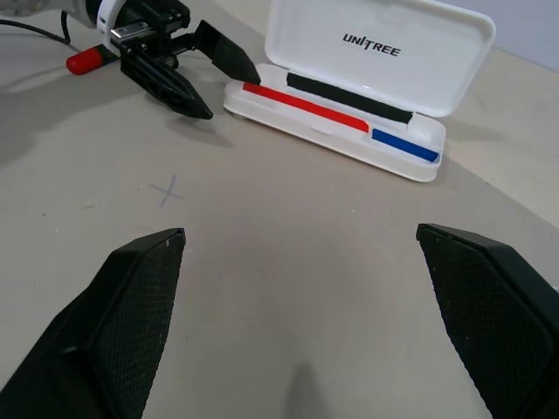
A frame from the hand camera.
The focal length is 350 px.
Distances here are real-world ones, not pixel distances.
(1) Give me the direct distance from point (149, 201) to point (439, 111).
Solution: 28.8 centimetres.
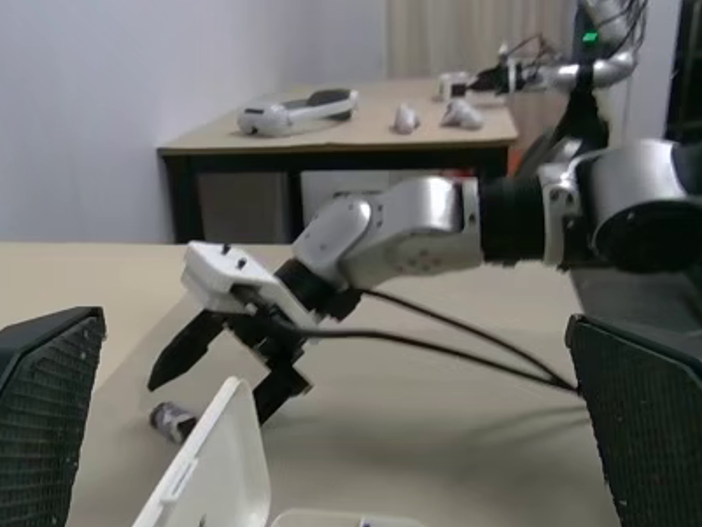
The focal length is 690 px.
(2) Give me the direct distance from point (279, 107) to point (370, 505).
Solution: 120.5 centimetres.
